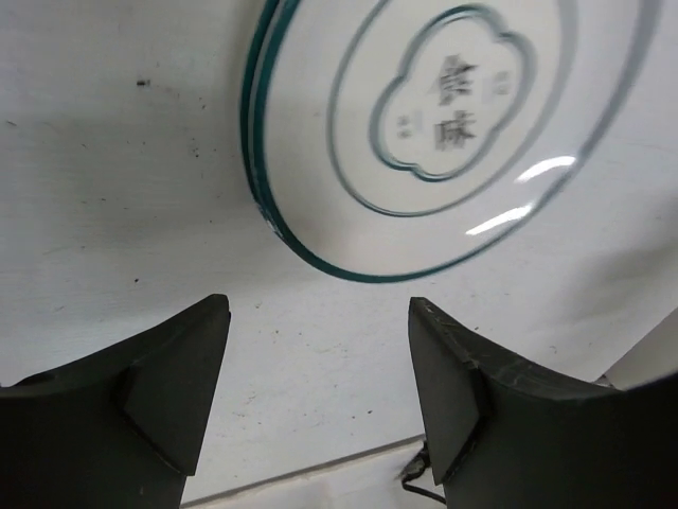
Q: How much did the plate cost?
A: The photo can't tell us that
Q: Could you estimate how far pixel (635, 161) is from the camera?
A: 11.4in
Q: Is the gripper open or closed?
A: Open
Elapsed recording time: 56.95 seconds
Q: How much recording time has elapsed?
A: The elapsed recording time is 56.95 seconds.
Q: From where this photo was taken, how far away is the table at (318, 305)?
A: 10.4in
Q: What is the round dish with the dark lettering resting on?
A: A scuffed white surface
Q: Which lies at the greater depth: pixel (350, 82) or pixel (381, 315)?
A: pixel (381, 315)
